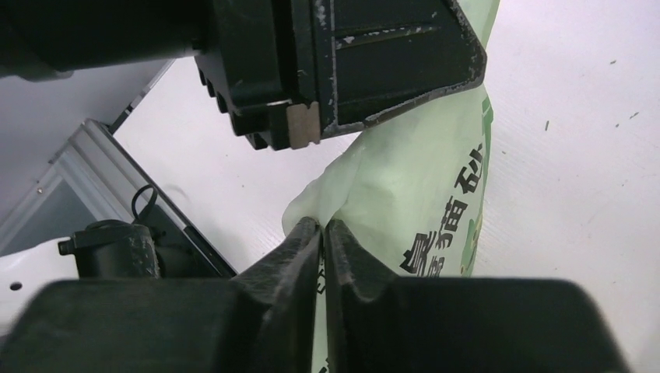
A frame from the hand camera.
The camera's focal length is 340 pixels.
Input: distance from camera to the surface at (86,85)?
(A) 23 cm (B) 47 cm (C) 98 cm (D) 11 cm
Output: B
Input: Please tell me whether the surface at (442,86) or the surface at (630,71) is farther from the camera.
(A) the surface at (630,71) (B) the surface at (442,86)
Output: A
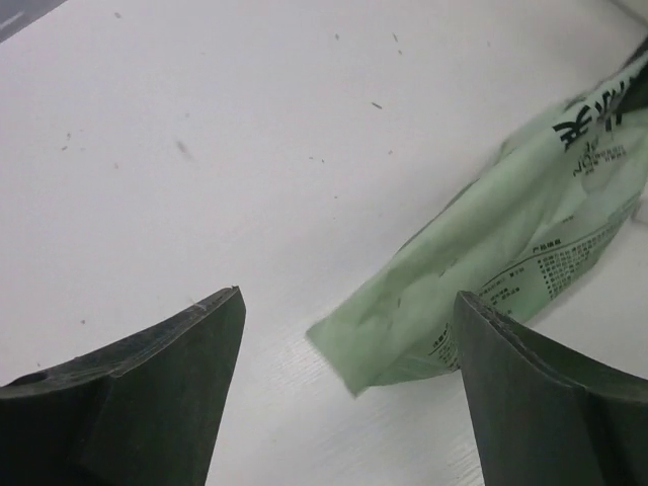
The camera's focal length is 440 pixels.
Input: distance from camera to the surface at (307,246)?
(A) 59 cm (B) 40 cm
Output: B
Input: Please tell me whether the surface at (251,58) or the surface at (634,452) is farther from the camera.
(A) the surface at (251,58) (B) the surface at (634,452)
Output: A
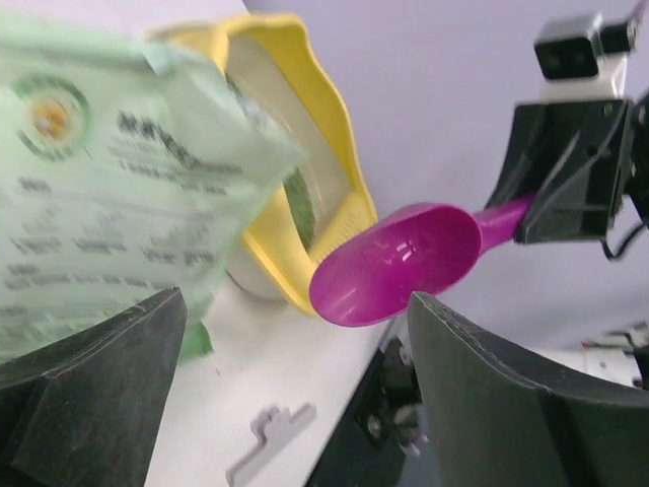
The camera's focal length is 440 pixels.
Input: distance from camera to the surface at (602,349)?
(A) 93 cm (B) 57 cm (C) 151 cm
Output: B
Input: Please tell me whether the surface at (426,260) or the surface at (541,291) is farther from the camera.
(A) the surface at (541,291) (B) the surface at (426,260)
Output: A
